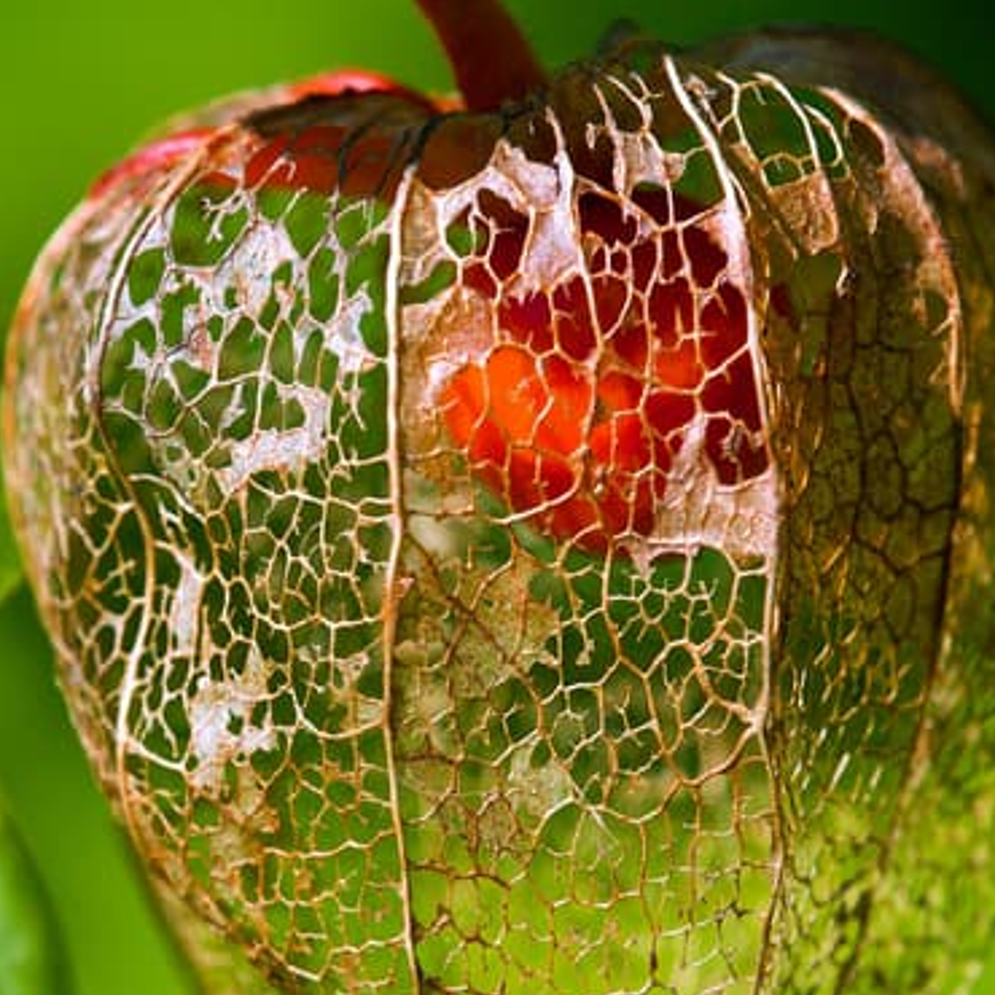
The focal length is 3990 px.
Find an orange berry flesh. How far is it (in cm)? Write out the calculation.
Pixel: (609, 369)
Endpoints: (541, 531), (679, 197)
Span in the image = √((679 - 541)² + (531 - 197)²) = 361 px
Real span ≈ 1.3 cm
Depth = focal length · real span / span in the image = 3990 · 1.3 / 361 = 14.4 cm
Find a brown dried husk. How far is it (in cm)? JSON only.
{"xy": [523, 711], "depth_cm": 14.4}
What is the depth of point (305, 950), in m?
0.148
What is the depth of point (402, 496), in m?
0.144
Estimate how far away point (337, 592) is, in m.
0.146
